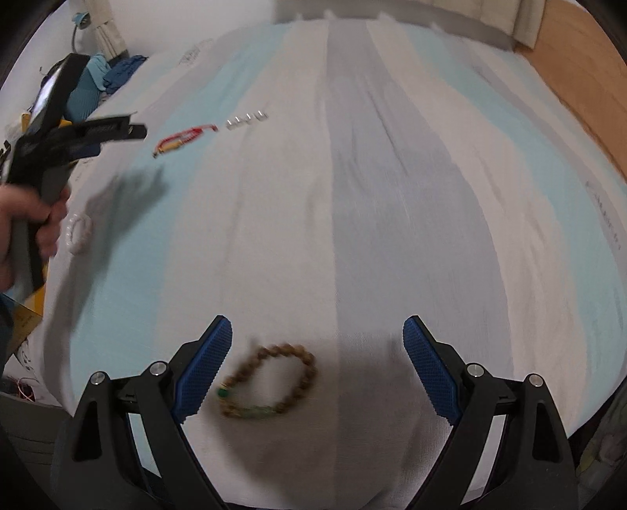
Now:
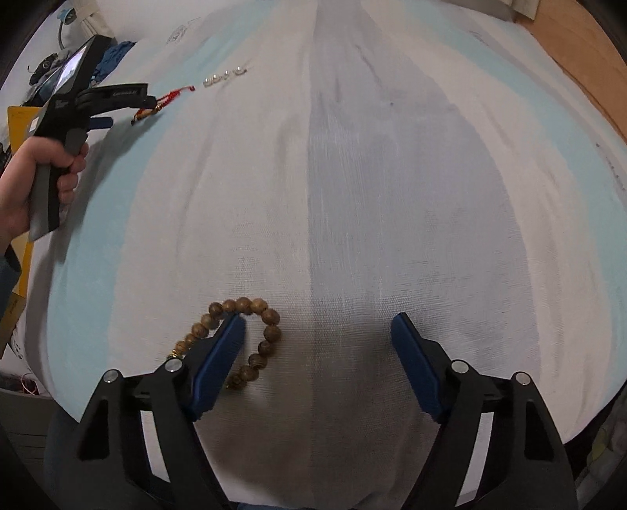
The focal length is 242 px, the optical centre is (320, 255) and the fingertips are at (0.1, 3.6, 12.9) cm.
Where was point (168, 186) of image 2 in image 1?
[206, 236]
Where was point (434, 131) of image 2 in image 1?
[438, 195]
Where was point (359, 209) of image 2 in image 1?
[376, 271]
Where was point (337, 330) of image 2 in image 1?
[358, 366]
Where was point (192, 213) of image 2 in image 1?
[233, 266]
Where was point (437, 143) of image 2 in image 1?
[440, 208]
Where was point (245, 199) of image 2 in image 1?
[281, 258]
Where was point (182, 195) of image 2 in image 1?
[221, 247]
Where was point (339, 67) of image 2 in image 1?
[354, 119]
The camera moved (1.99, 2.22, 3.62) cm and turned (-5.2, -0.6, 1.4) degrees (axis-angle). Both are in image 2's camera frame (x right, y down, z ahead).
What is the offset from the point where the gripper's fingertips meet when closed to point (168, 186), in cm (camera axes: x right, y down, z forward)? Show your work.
Match in image 1: (206, 236)
Lens distortion: too large to triangulate
Depth ≈ 15.8 cm
Right of the camera ≈ -12.0 cm
Down from the camera ≈ -5.4 cm
Offset = (right, down, depth) − fingertips = (-12.0, -5.4, 15.8) − (0.1, 3.6, 12.9) = (-12.1, -9.0, 2.9) cm
Between the fingers? no
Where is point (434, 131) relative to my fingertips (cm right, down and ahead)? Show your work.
Match in image 1: (438, 195)
Lens distortion: too large to triangulate
Depth ≈ 16.3 cm
Right of the camera ≈ 9.3 cm
Down from the camera ≈ -10.2 cm
Offset = (right, down, depth) − fingertips = (9.3, -10.2, 16.3) − (0.1, 3.6, 12.9) = (9.2, -13.8, 3.4) cm
Between the fingers? no
